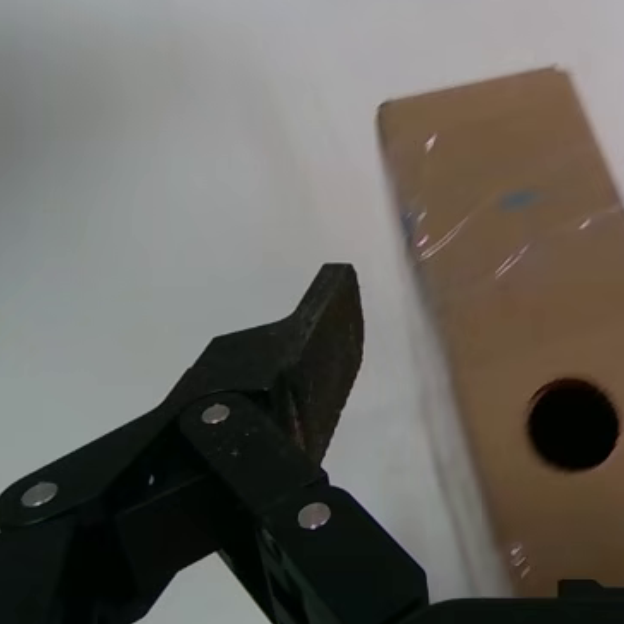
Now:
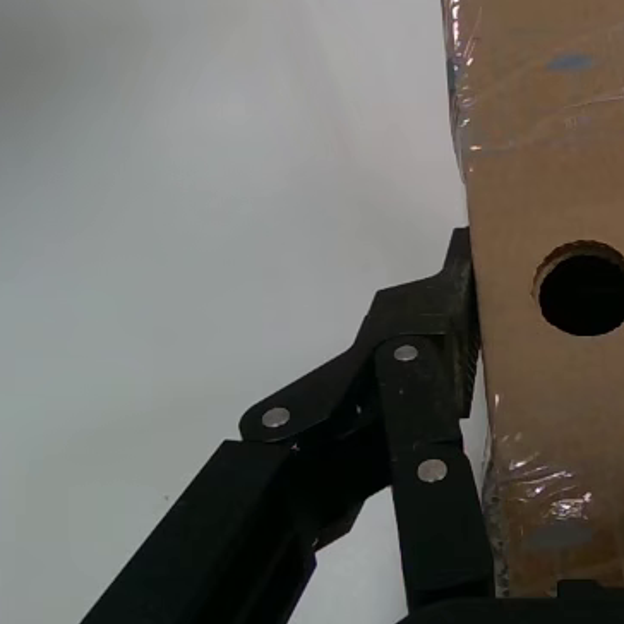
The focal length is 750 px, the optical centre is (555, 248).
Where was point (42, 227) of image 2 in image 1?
out of view
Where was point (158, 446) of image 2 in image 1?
hidden
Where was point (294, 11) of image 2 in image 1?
[255, 89]
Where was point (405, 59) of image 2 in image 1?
[364, 137]
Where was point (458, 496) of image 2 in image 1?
on the gripper
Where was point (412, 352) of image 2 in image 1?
on the gripper
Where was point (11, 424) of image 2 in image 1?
out of view
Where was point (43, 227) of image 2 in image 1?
out of view
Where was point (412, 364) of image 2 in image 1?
on the gripper
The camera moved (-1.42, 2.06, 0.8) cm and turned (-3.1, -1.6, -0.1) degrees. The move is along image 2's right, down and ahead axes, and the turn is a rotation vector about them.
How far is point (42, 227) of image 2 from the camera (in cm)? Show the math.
Match in image 1: out of view, so can't triangulate
Depth by eye ≈ 39.7 cm
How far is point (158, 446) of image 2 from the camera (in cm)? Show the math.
Match in image 1: hidden, so can't triangulate
Depth by eye ≈ 35.5 cm
